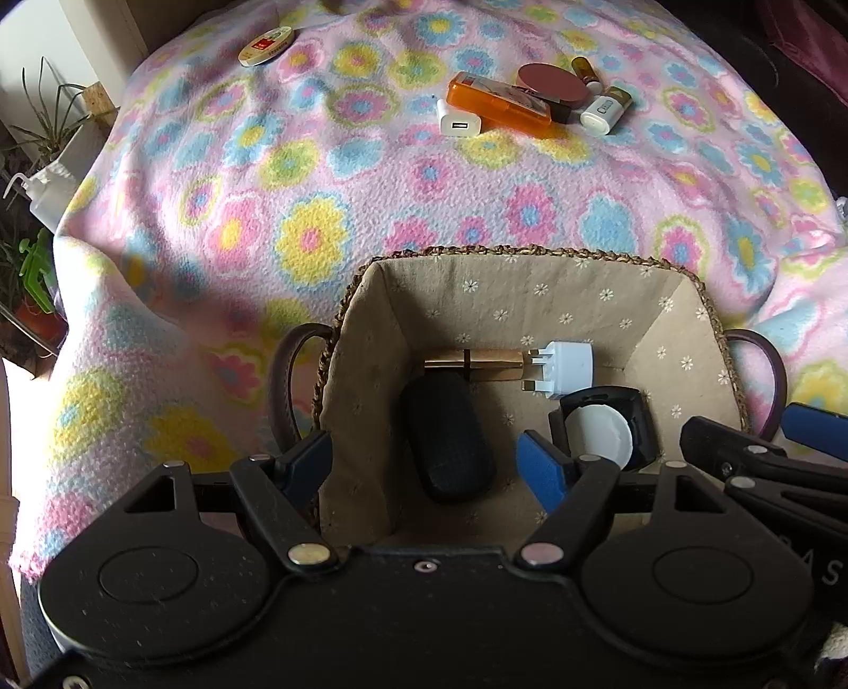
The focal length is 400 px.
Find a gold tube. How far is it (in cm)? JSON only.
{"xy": [477, 363], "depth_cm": 27.8}
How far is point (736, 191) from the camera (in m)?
0.27
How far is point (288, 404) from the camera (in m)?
0.17
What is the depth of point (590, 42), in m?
0.36
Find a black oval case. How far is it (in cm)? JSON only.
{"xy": [448, 440], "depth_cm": 24.0}
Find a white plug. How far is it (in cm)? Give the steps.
Position in the image: (567, 369)
Edges: (557, 341), (557, 398)
Apparent span = 398 - 341 = 57 px
Physical span ≈ 3.9 cm
Depth = focal length × physical span / apparent span = 400 × 3.9 / 57 = 27.4 cm
